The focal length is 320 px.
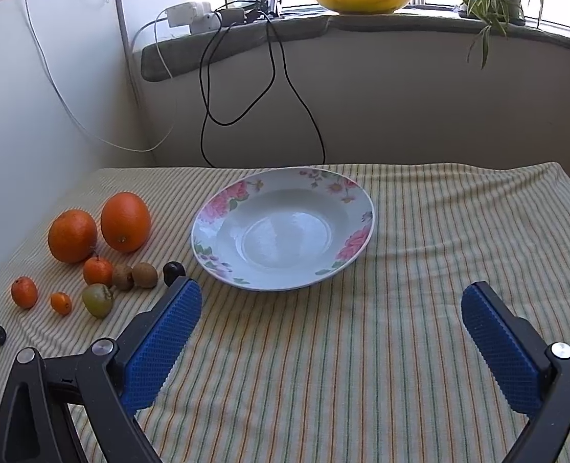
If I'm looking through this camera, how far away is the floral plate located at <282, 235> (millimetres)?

Estimated at 315mm.

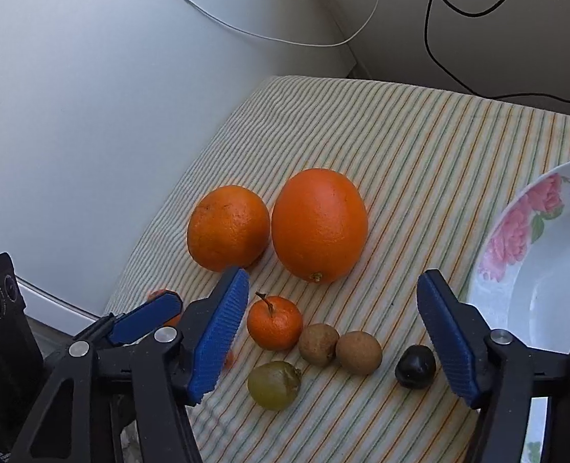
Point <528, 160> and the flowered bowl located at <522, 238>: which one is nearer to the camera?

Pretty sure it's the flowered bowl located at <522, 238>.

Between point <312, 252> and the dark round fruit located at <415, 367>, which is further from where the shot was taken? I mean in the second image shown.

Point <312, 252> is deeper.

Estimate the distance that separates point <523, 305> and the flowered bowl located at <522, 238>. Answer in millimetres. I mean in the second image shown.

Around 36mm, point to point.

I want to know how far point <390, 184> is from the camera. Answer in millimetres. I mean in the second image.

Roughly 219mm.

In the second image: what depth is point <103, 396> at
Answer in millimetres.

Approximately 65mm.

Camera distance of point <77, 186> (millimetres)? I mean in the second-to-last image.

499mm, roughly.

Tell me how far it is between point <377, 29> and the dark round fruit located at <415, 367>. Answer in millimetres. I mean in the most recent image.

479mm

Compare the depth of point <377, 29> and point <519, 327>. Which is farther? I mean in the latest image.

Point <377, 29> is further.

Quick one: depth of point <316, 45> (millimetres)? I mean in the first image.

I'd say 469mm.

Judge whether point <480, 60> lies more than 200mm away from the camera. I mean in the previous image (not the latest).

yes

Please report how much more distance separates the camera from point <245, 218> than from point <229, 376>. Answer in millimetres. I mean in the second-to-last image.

127mm more distance.

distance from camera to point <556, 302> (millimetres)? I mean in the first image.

188mm, roughly.

